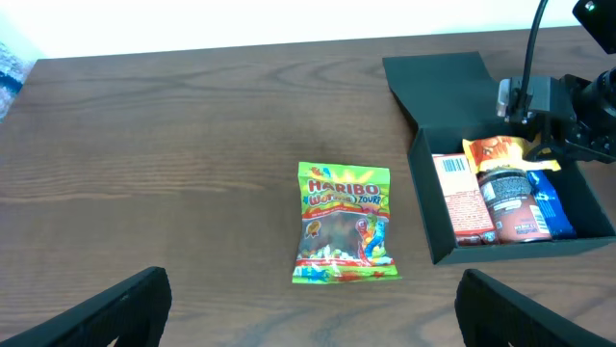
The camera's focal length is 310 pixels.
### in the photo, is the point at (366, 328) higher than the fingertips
No.

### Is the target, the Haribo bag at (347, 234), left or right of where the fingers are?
Right, I think.

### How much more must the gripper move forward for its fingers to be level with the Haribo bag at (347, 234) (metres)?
0.276 m ahead.

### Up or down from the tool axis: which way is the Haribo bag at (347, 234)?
It's down.

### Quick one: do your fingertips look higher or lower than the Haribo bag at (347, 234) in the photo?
In the photo, the fingertips appear lower than the Haribo bag at (347, 234).

